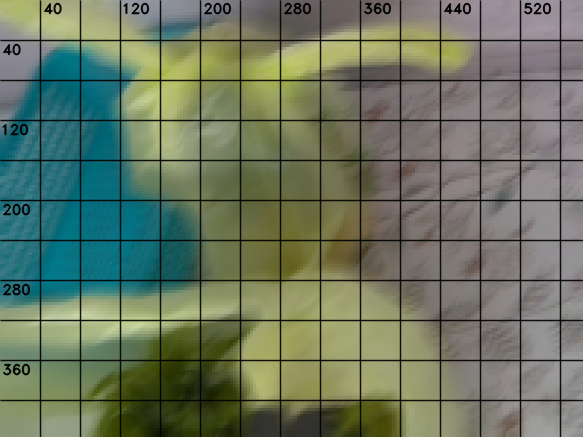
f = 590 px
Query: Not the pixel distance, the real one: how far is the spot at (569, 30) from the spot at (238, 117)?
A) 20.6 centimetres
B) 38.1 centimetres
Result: B)
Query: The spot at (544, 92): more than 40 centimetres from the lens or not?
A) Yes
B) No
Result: A)
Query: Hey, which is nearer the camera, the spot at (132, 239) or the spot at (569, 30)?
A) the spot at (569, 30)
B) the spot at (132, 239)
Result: A)
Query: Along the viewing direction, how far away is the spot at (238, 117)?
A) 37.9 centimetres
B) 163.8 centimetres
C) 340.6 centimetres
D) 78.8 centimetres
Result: A)
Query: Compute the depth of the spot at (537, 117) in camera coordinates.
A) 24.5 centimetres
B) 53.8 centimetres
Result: B)
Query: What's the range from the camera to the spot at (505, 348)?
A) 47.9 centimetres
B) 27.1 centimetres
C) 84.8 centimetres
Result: A)
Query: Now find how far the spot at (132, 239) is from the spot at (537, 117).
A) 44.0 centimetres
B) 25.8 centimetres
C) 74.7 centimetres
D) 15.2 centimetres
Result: A)
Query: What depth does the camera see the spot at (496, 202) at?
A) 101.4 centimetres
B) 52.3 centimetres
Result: B)
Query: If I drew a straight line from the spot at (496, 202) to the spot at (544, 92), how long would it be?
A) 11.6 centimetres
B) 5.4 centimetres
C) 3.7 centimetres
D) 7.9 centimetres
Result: A)
